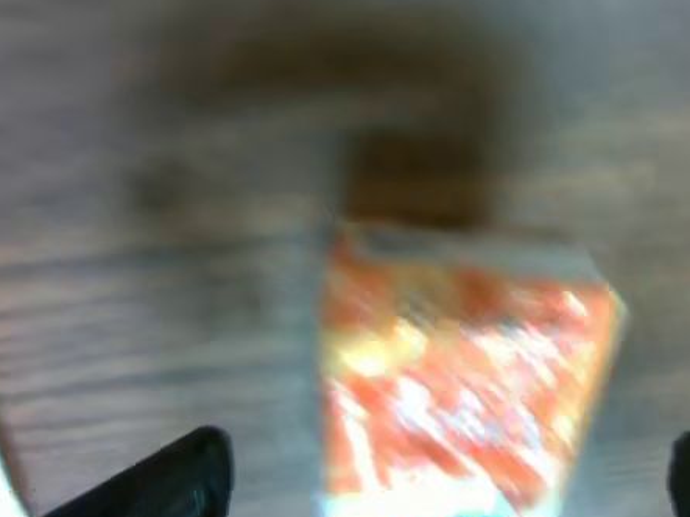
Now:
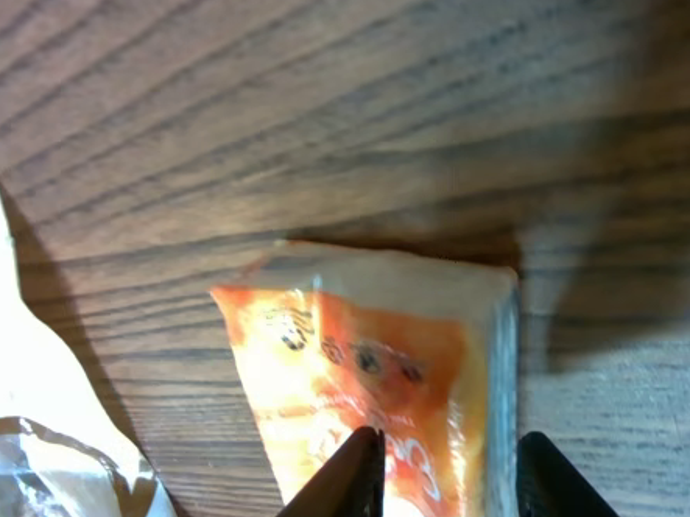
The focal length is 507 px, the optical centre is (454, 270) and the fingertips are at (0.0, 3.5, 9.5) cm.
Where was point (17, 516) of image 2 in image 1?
out of view
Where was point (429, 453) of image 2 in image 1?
[539, 417]
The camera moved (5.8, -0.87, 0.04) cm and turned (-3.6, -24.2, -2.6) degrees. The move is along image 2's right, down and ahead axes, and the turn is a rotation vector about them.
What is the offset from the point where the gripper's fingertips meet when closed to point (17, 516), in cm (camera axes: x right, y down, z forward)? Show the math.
In image 1: out of view, so can't triangulate
Depth ≈ 16.1 cm
Right of the camera ≈ -14.0 cm
Down from the camera ≈ 7.9 cm
Offset = (right, down, depth) - fingertips = (-14.0, 7.9, 16.1) - (0.0, 3.5, 9.5) = (-14.0, 4.4, 6.6) cm
Between the fingers? no
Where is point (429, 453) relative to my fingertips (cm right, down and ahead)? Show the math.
In image 1: (539, 417)
Lens distortion: small
Without the rotation = (539, 417) rotated by (3.6, 24.2, 2.6) degrees = (780, 415)
Shift in x = 780 - 429 = 351 px
Pixels from centre = 780 - 454 = 326 px
Depth = (focal length * move right - pixels from centre * move ahead) / shift = (507 * 5.8 - 326 * 0.04) / 351 = (2940.6 - 13.04) / 351 = 2927.56 / 351 = 8.3 cm
Right of the camera = (x - centre x) * depth / focal length = (429 - 454) * 8.3 / 507 = -0.4 cm
Down from the camera = (y - centre y) * depth / focal length = (453 - 270) * 8.3 / 507 = 3.0 cm
Offset = (right, down, depth) - fingertips = (-0.4, 3.0, 8.3) - (0.0, 3.5, 9.5) = (-0.4, -0.5, -1.2) cm
Between the fingers? yes
